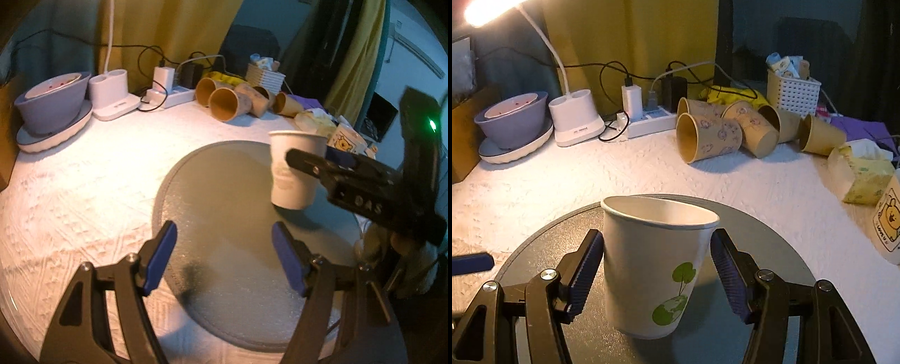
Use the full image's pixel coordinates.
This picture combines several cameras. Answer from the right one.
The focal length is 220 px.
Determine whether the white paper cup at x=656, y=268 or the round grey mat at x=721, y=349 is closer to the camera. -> The white paper cup is closer to the camera.
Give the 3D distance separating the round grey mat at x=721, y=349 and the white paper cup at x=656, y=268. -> Roughly 9.7 centimetres in a straight line.
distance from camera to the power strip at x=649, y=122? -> Its depth is about 38.3 centimetres.
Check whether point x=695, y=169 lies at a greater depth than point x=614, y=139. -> no
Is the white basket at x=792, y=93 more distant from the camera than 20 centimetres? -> yes
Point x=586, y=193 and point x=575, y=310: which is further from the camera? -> Probably point x=586, y=193.
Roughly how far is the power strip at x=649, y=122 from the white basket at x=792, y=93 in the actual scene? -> Estimated: 28.9 centimetres.
